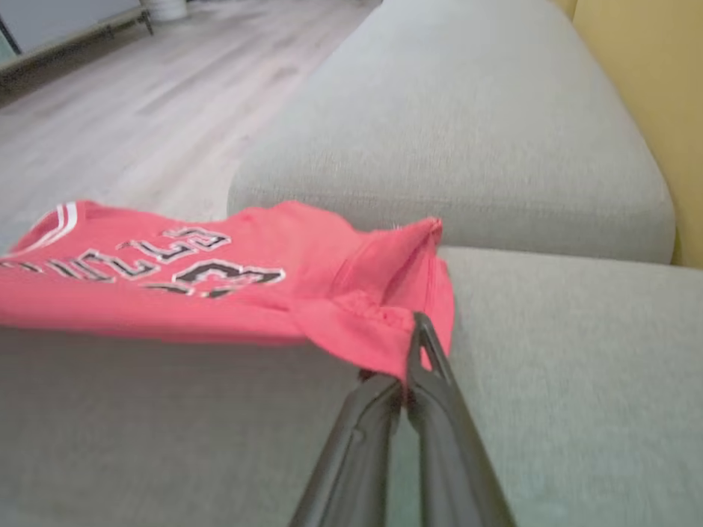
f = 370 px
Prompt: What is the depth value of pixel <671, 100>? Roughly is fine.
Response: 44 centimeters.

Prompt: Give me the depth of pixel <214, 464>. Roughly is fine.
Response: 18 centimeters.

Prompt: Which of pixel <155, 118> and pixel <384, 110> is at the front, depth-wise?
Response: Pixel <384, 110>.

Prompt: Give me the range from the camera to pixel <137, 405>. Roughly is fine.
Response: 21 centimeters.

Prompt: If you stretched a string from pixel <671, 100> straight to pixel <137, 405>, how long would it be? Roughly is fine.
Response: 66 centimeters.

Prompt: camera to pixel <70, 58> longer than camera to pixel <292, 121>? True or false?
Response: True.

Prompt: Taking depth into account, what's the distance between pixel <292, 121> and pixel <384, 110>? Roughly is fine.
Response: 13 centimeters.

